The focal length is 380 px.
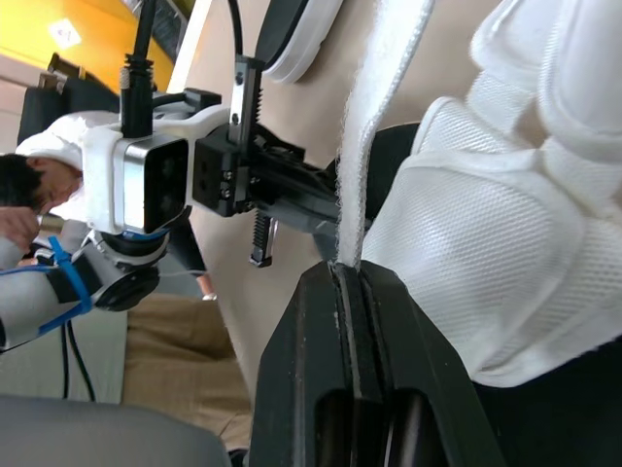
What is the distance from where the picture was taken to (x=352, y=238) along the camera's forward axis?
0.09 metres

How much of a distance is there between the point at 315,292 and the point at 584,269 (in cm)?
7.5

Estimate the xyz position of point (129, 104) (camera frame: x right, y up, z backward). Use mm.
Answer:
(-79, 56, -163)

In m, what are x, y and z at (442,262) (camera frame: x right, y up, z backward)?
(0.042, -0.009, -0.124)

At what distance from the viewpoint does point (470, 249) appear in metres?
0.12

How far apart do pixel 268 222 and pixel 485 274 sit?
0.415ft

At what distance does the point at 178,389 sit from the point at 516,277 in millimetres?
788

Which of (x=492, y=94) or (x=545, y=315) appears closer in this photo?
(x=545, y=315)

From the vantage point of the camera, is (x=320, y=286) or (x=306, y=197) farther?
(x=306, y=197)

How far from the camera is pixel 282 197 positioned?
19.5 cm

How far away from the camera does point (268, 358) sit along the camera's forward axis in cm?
6.3

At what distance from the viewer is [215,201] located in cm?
19.8

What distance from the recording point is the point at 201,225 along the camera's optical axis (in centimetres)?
43.4

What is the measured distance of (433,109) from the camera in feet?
0.51

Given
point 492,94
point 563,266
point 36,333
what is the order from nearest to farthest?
point 563,266
point 492,94
point 36,333

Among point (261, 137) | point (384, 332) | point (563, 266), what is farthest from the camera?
point (261, 137)

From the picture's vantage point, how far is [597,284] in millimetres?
97

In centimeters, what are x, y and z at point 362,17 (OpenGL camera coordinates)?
(3.5, 15.2, -26.3)

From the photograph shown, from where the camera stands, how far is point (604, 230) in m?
0.10

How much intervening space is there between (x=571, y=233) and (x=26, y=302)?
0.37 m

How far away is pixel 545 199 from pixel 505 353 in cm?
4.8

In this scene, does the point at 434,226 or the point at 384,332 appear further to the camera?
the point at 434,226

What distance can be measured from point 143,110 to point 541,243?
161mm
